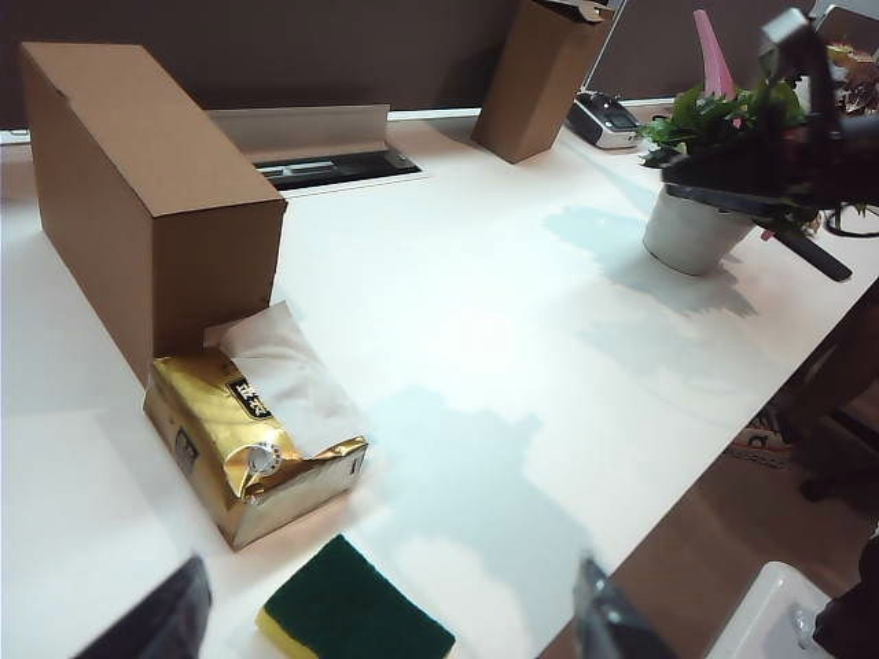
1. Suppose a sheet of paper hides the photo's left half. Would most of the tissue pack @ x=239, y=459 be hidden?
Yes.
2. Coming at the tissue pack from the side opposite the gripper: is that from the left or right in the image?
Left.
